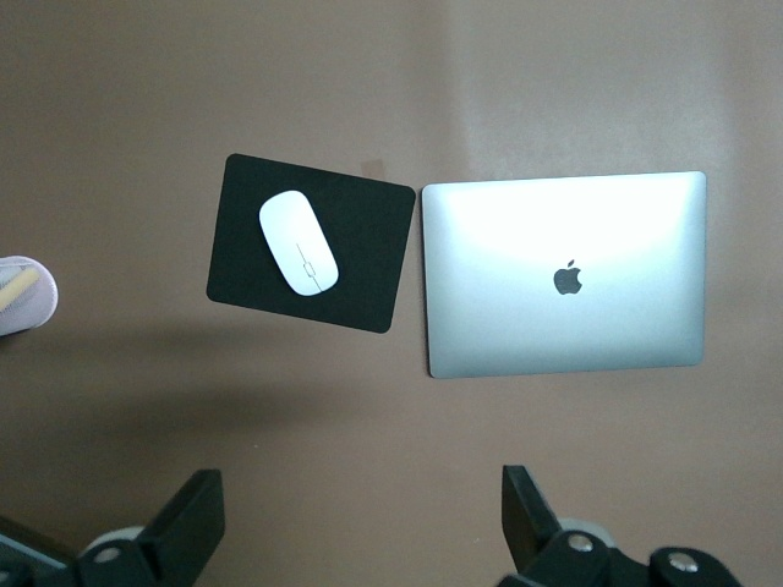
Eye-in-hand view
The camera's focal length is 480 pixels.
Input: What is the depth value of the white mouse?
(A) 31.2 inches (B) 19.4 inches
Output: B
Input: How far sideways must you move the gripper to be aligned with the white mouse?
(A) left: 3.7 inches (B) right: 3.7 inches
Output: A
